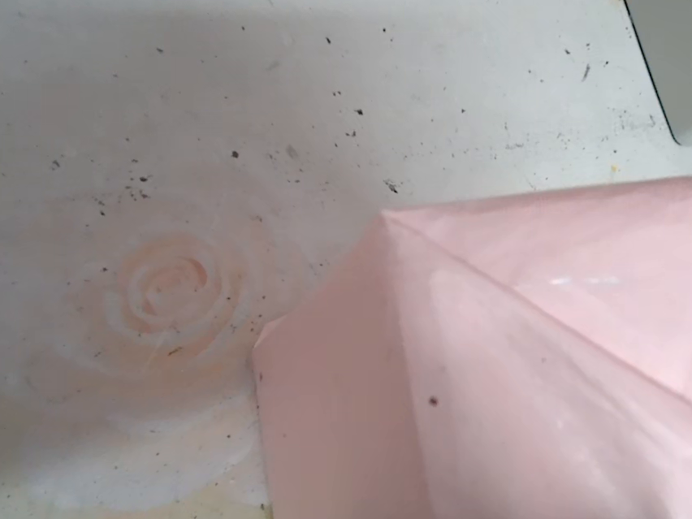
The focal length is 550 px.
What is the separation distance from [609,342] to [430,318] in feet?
0.100

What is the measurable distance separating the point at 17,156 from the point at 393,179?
11.8cm

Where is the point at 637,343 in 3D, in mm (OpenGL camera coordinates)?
(48, -13, -81)

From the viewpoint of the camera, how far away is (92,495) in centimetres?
17.9

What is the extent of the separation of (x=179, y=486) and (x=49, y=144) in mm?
105

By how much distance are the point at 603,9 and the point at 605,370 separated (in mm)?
278

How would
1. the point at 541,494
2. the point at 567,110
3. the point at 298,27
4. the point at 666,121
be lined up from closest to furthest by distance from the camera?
the point at 541,494 → the point at 298,27 → the point at 567,110 → the point at 666,121

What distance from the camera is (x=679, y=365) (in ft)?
0.270

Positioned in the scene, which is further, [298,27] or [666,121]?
[666,121]

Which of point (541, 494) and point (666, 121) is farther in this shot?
point (666, 121)

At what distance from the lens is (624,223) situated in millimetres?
85

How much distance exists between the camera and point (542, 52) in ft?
0.879

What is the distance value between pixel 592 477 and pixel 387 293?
41 mm

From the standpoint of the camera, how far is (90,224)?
0.196 meters

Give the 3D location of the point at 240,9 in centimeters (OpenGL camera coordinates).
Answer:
(-3.5, 8.6, -22.7)

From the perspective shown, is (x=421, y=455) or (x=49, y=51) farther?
(x=49, y=51)

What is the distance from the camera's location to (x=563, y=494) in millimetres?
74

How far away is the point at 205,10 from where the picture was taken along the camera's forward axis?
22.3cm

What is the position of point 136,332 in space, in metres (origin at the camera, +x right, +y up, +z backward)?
(-0.061, -0.022, -0.192)

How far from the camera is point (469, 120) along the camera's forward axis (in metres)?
0.246

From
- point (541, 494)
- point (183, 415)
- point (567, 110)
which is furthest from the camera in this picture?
point (567, 110)

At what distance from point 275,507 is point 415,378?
12.0cm

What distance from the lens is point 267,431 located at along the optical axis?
17.7cm
